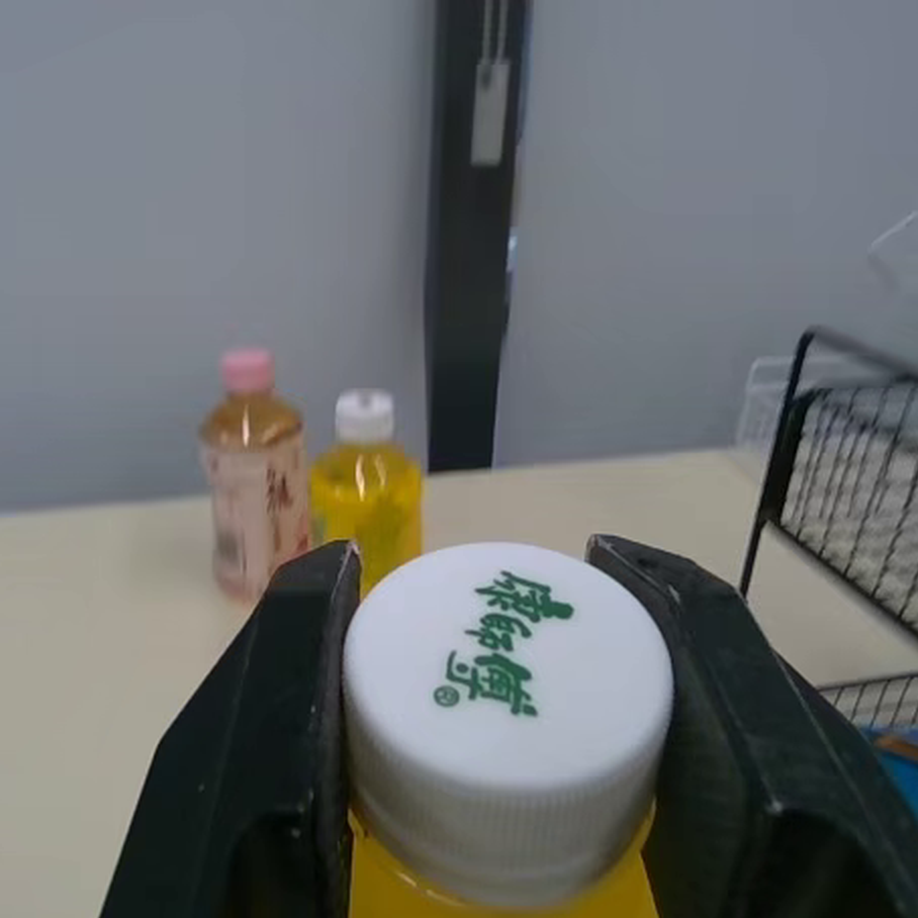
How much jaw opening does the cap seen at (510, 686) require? 2.8cm.
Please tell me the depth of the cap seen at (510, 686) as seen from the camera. 7.0cm.
